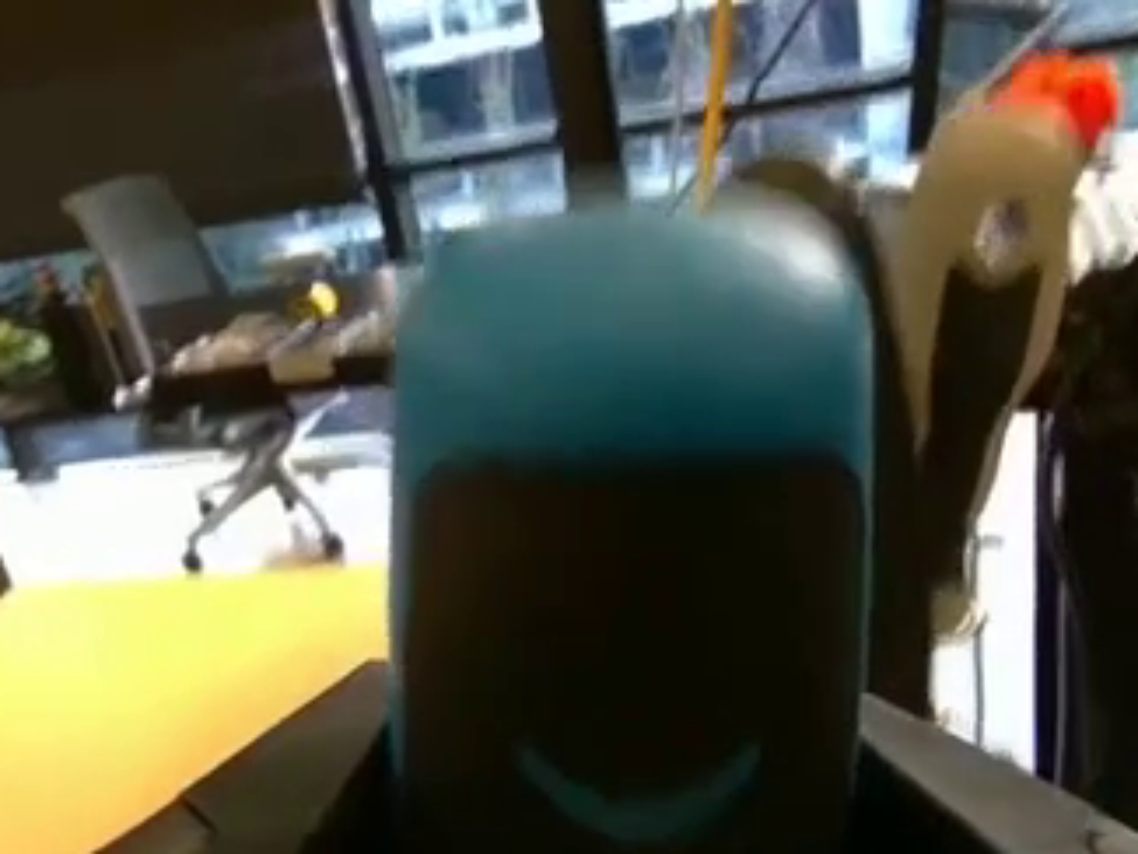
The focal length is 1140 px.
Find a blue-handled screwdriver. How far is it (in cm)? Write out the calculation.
Pixel: (635, 638)
Opposite edges: (397, 673), (863, 673)
Apparent size = 863 − 397 = 466 px
Real size ≈ 3.3 cm
Depth = focal length × real size ÷ apparent size = 1140 × 3.3 ÷ 466 = 8.1 cm
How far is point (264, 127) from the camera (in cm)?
317.7
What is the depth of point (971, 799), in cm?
7.5
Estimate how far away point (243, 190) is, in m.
3.257
